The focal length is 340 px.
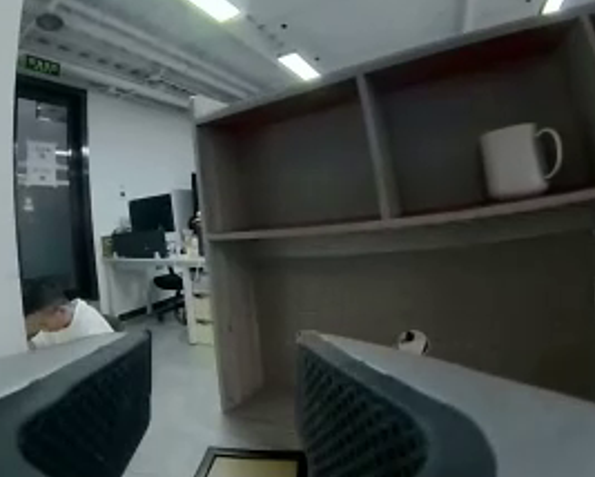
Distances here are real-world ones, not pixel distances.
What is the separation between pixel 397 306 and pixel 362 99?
36.0 cm

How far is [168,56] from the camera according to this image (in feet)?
9.911

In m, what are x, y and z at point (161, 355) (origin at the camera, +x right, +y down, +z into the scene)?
(-1.179, 1.101, 2.880)

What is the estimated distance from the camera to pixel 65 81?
114.91 inches

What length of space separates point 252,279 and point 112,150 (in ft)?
12.131

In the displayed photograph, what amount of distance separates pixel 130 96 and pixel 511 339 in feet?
14.850

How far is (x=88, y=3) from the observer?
1945 mm

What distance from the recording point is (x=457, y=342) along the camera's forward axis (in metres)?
0.577

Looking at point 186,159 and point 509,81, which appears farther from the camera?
point 186,159

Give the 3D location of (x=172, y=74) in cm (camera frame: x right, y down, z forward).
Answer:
(-149.5, -200.7, 359.8)

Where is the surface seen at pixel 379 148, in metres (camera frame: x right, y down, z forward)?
(0.119, -0.123, 0.467)

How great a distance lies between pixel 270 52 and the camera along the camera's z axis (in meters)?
3.265

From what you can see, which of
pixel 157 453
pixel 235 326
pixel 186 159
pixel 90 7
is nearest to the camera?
pixel 157 453

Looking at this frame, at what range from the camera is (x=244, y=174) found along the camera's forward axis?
70.2 cm

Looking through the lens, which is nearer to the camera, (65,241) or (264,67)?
(65,241)

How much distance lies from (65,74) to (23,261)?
2007mm

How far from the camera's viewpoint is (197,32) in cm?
283.4

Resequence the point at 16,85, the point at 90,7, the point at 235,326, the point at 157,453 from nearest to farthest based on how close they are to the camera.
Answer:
the point at 157,453 < the point at 235,326 < the point at 90,7 < the point at 16,85

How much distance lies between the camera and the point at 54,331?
128.3 cm

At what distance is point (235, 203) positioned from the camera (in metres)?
0.674

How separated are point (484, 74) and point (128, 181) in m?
4.078

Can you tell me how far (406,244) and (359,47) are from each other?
406.7 cm

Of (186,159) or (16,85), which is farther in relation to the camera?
(186,159)
